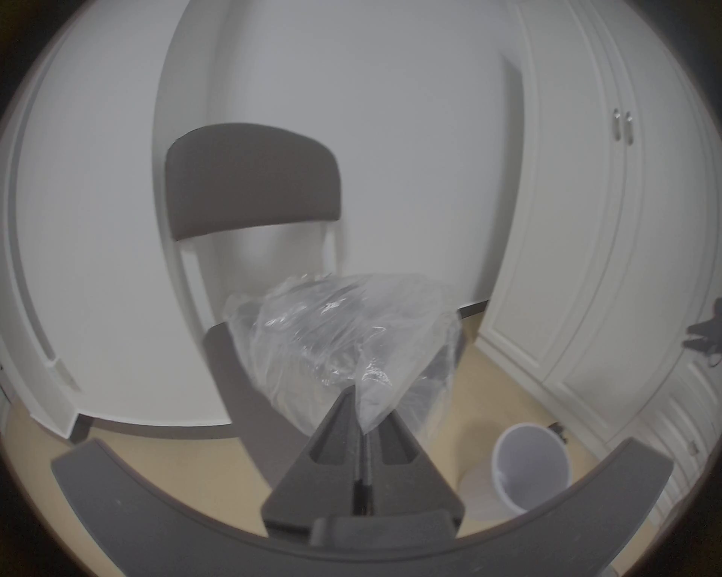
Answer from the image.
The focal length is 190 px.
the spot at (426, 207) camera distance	0.702 m
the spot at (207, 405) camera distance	0.383 m
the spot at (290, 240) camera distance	0.572 m
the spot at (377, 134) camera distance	0.521 m
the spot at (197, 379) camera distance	0.345 m
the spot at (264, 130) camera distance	0.281 m
